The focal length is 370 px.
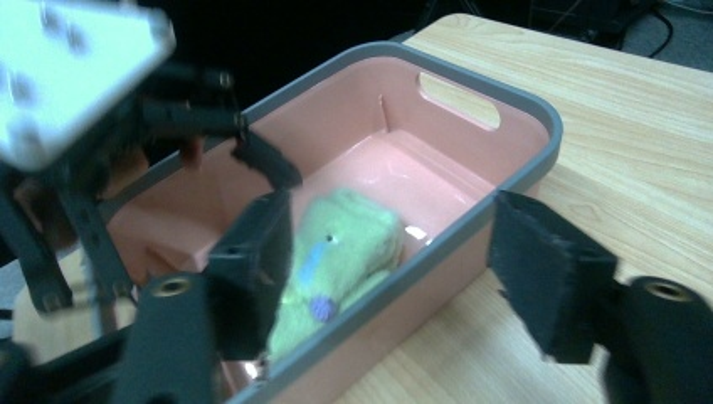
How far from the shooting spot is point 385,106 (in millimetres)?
340

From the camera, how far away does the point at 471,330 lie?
0.734 feet

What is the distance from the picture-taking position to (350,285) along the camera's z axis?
0.218 meters

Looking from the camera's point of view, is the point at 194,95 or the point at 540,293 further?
the point at 194,95

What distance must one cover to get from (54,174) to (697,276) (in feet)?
1.084

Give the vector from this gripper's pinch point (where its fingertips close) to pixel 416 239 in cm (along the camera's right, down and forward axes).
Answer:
(3.6, 2.2, 16.2)

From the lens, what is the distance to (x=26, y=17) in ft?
0.387

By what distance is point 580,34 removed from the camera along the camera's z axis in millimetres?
1303

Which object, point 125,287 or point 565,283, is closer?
point 565,283

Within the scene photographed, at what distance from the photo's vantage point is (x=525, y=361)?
0.206m

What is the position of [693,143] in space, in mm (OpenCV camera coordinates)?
(252, -43, 271)

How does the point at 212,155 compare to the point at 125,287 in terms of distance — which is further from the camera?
the point at 212,155

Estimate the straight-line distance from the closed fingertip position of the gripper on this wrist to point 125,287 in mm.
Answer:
115

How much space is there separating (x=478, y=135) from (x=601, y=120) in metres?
0.125

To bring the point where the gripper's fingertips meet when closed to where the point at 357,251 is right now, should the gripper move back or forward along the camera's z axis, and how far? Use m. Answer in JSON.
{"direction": "forward", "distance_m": 0.109}

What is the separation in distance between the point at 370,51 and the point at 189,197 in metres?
0.190

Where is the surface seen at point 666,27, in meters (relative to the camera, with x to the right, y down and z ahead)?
(1.129, -0.631, 1.320)

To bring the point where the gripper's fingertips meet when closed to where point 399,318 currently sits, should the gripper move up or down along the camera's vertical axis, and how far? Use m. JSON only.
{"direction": "down", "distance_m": 0.057}

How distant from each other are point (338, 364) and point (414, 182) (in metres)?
0.171

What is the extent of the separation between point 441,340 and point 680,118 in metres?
0.263

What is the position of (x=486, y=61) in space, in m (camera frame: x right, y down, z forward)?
(0.145, -0.155, 0.402)

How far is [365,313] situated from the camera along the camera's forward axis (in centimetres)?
15.9

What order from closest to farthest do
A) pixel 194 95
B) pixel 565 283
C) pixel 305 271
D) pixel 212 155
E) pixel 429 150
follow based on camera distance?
pixel 565 283 → pixel 194 95 → pixel 305 271 → pixel 212 155 → pixel 429 150

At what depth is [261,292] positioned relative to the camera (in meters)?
0.074

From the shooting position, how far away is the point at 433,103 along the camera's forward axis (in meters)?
0.292

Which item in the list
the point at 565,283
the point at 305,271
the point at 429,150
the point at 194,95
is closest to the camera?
the point at 565,283

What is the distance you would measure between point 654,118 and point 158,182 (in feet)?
1.289
